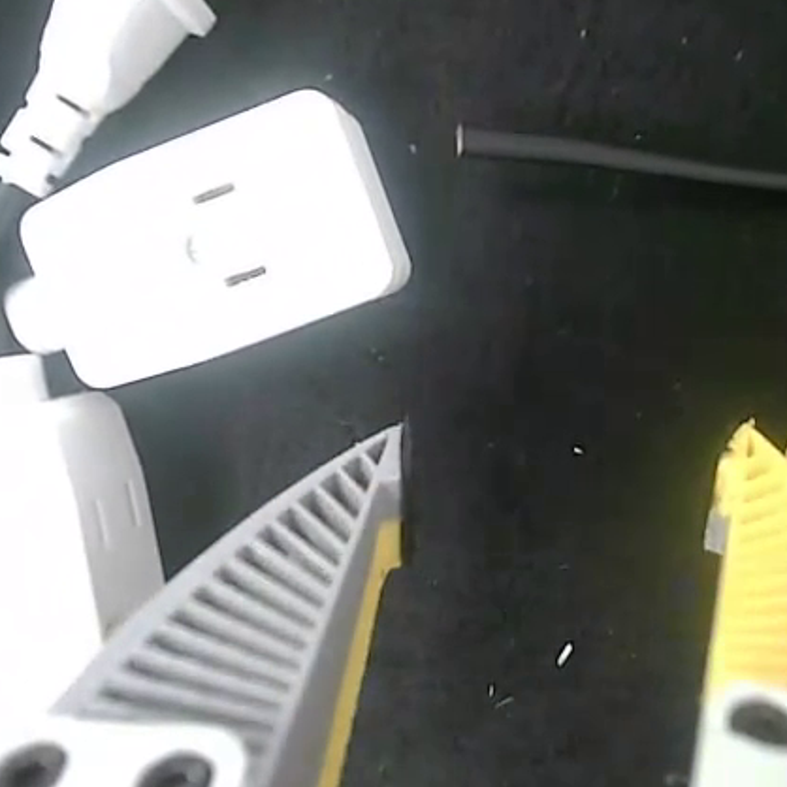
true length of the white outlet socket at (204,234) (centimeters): 5.6
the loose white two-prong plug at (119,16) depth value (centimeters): 12.1
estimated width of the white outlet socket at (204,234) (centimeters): 3.0
